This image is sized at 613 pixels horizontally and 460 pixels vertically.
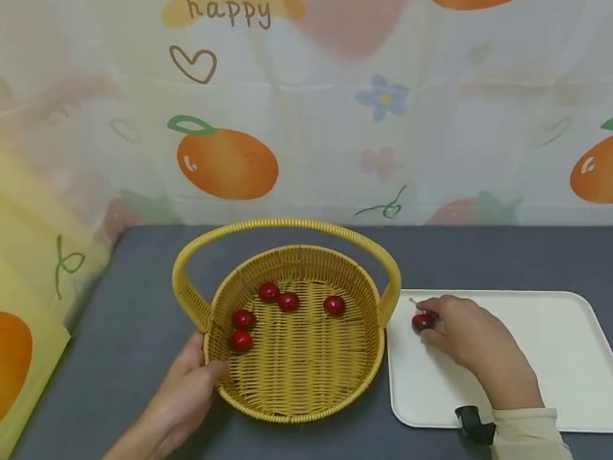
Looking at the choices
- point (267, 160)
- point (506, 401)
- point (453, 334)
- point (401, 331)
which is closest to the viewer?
point (506, 401)

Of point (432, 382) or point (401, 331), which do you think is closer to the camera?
point (432, 382)

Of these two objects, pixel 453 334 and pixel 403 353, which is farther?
pixel 403 353

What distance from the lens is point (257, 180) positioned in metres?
0.688

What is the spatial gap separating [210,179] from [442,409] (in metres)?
0.509

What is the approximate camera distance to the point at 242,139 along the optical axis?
0.620 meters

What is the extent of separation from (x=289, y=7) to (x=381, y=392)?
0.520 meters

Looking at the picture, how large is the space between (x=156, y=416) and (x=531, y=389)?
380 millimetres

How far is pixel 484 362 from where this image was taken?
425 millimetres

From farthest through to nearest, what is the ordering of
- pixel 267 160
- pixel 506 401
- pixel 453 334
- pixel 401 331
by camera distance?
pixel 267 160, pixel 401 331, pixel 453 334, pixel 506 401

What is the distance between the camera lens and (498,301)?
0.588m

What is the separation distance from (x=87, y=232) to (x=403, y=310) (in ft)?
1.722

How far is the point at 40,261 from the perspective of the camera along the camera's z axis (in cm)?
62.1

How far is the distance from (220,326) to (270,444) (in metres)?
0.174

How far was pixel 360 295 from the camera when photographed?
615mm

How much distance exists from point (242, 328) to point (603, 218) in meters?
0.646

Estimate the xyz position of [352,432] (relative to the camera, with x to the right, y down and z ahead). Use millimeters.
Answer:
(57, 276, 499)

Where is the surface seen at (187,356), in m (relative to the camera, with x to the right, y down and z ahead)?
(-0.135, 0.160, 0.474)

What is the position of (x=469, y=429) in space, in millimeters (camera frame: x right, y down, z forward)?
(179, 243, 439)

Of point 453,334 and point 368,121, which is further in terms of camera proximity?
point 368,121

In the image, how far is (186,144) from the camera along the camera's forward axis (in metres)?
0.637

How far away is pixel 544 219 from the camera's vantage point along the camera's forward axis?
704mm

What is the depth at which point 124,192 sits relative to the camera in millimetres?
744
